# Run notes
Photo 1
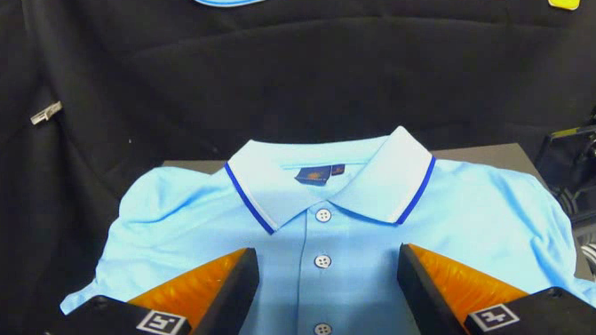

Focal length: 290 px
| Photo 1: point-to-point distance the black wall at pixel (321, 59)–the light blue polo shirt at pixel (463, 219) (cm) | 57.9 |
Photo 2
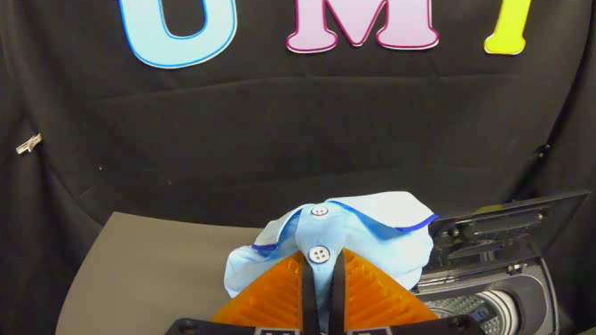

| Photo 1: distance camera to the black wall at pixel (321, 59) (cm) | 63.8 |
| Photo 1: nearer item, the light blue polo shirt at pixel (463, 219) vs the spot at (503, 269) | spot at (503, 269) |
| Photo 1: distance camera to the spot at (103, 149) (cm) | 79.8 |
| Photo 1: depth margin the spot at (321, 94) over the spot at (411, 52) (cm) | 9.6 |
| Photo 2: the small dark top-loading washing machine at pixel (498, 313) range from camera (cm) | 46.3 |
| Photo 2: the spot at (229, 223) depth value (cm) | 110.6 |
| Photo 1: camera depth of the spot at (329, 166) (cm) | 25.2 |
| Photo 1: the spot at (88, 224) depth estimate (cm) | 84.3 |
